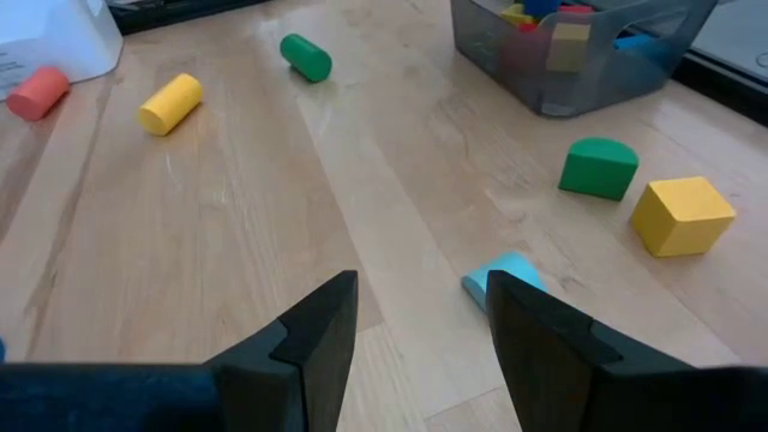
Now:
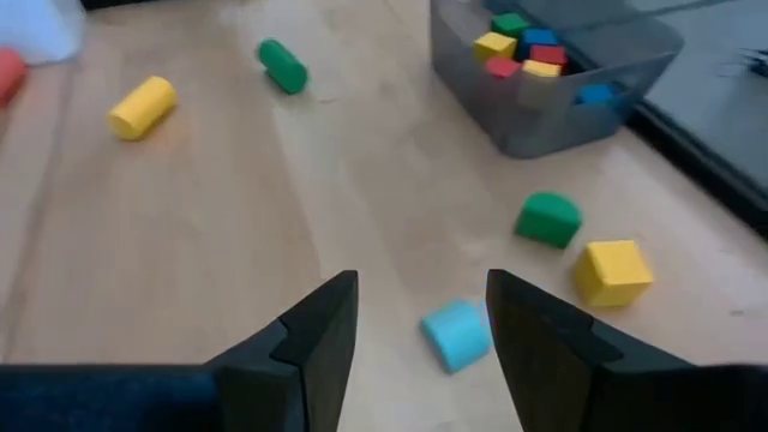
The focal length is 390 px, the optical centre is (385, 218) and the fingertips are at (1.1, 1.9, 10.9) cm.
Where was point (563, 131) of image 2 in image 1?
[606, 81]
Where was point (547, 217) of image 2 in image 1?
[597, 161]
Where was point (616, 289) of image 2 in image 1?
[689, 228]
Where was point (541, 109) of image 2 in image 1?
[579, 54]
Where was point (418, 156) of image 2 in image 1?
[446, 128]
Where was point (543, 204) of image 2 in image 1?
[590, 149]
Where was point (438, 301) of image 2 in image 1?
[480, 260]
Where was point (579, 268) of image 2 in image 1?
[640, 211]
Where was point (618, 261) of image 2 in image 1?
[689, 198]
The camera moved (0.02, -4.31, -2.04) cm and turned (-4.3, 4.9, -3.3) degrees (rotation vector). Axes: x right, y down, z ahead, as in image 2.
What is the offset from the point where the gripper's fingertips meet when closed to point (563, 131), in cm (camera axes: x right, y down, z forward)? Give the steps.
Match in image 1: (606, 81)
Lens distortion: small
With the camera's turn undone = (606, 81) rotated by (4.3, -4.9, 3.3) degrees = (577, 66)
Disparity in y = 66 − 131 = -65 px
Pixels from centre = 66 − 218 = -152 px
Depth = (focal length × move down − pixels from centre × move ahead) / disparity = (390 × (-4.31) − (-152) × (-2.04)) / (-65) = (-1680.9 − 310.08) / (-65) = -1990.98 / (-65) = 30.6 cm
Right of the camera ≈ 14.1 cm
Down from the camera ≈ -6.9 cm
Offset = (right, down, depth) − fingertips = (14.1, -6.9, 30.6) − (1.1, 1.9, 10.9) = (13.0, -8.8, 19.7) cm
Would the fingertips close on that exact spot? no
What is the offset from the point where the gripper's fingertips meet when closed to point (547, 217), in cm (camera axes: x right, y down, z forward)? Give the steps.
Match in image 1: (597, 161)
Lens distortion: small
With the camera's turn undone = (597, 161) rotated by (4.3, -4.9, 3.3) degrees = (562, 145)
Disparity in y = 145 − 217 = -72 px
Pixels from centre = 145 − 218 = -73 px
Depth = (focal length × move down − pixels from centre × move ahead) / disparity = (390 × (-4.31) − (-73) × (-2.04)) / (-72) = (-1680.9 − 148.92) / (-72) = -1829.82 / (-72) = 25.4 cm
Right of the camera ≈ 10.7 cm
Down from the camera ≈ -0.1 cm
Offset = (right, down, depth) − fingertips = (10.7, -0.1, 25.4) − (1.1, 1.9, 10.9) = (9.6, -2.0, 14.5) cm
Would the fingertips close on that exact spot? no
